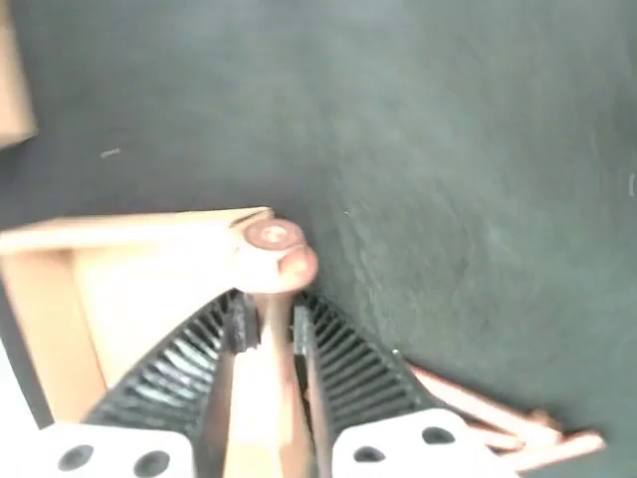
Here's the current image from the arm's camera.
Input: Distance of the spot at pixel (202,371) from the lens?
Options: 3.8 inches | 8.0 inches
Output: 3.8 inches
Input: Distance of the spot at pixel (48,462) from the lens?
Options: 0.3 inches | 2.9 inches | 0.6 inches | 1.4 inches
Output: 2.9 inches
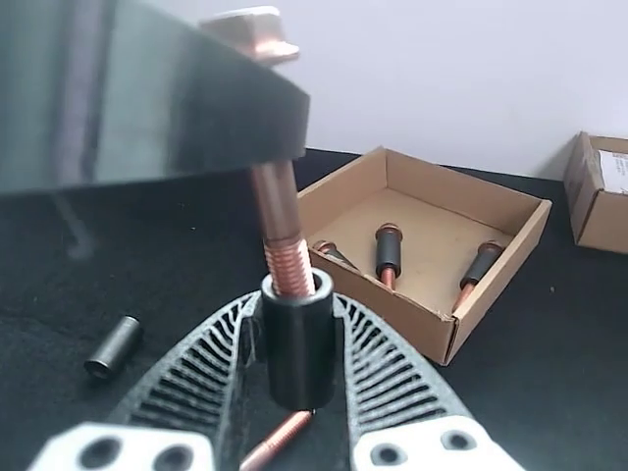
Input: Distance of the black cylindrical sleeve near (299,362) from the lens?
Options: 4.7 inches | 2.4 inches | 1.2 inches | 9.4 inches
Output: 4.7 inches
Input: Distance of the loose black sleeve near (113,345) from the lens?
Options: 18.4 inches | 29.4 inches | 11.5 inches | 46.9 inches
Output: 11.5 inches
